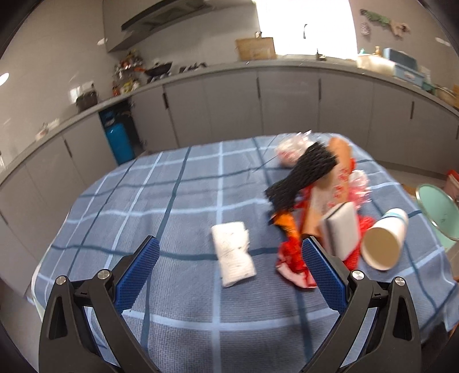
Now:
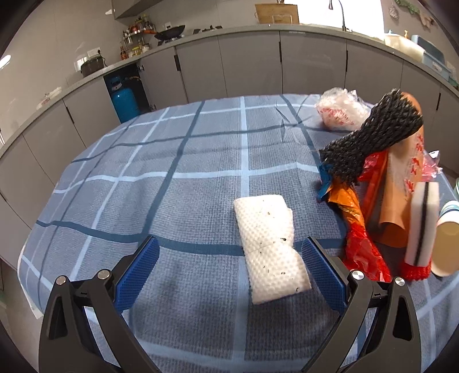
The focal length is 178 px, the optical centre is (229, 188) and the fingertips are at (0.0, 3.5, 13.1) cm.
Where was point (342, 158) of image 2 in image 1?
[278, 195]
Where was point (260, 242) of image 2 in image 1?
[225, 250]
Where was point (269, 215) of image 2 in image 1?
[232, 234]
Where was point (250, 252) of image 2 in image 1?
[220, 257]
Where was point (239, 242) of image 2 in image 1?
[215, 252]
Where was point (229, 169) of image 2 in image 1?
[209, 205]
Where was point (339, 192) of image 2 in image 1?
[281, 217]
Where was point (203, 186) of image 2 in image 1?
[191, 218]
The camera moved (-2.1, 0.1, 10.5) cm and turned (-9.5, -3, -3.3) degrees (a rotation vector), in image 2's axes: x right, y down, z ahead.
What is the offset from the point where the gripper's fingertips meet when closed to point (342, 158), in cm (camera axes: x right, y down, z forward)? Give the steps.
In image 1: (278, 195)
Lens distortion: too large to triangulate
Depth by eye ≈ 13.9 cm
Right of the camera ≈ 10.5 cm
Down from the camera ≈ -2.8 cm
From the fingertips = (right, down, depth) - fingertips = (10.5, -2.8, 13.9) - (0.0, 3.5, 13.1) = (10.5, -6.3, 0.8) cm
Is that point where the fingertips would close? no
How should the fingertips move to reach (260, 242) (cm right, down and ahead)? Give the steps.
In image 1: (225, 250)
Lens distortion: small
With the camera's turn undone = (225, 250) rotated by (9.5, 3, 3.3) degrees = (232, 218)
Disparity in x = 232 - 260 = -28 px
Pixels from centre = 232 - 229 = 3 px
Depth = (focal length * move right - pixels from centre * move ahead) / disparity = (178 * (-2.1) - 3 * 10.5) / (-28) = (-373.8 - 31.5) / (-28) = -405.3 / (-28) = 14.5 cm
Right of the camera ≈ 2.6 cm
Down from the camera ≈ 4.6 cm
From the fingertips = (right, down, depth) - fingertips = (2.6, 4.6, 14.5) - (0.0, 3.5, 13.1) = (2.6, 1.1, 1.4) cm
Is that point where the fingertips would close? maybe
